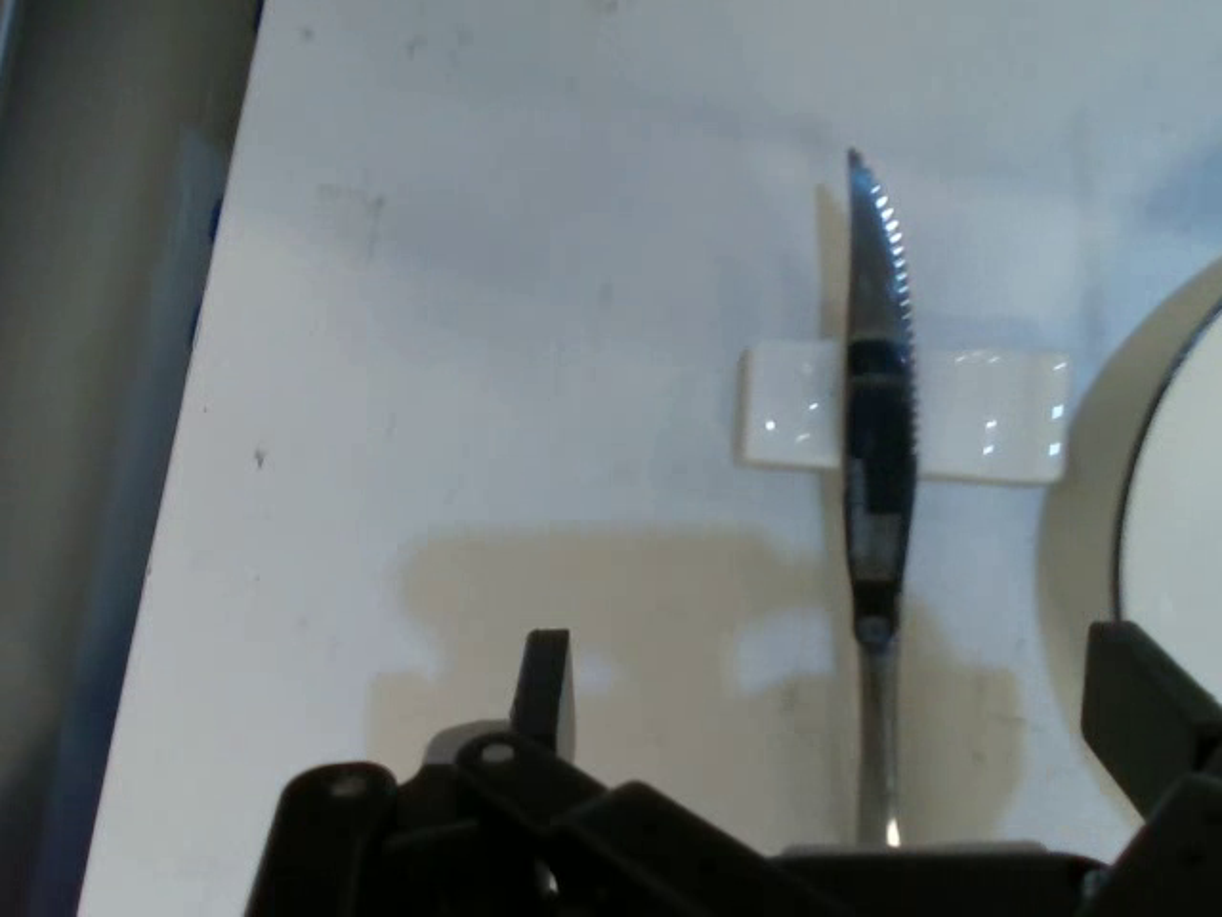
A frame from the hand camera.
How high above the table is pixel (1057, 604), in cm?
0.0 cm
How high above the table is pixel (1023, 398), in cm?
1.5 cm
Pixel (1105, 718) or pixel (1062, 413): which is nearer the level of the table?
pixel (1062, 413)
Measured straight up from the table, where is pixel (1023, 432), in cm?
1.5 cm
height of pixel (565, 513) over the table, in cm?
0.0 cm
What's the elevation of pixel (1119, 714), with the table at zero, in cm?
12.8 cm
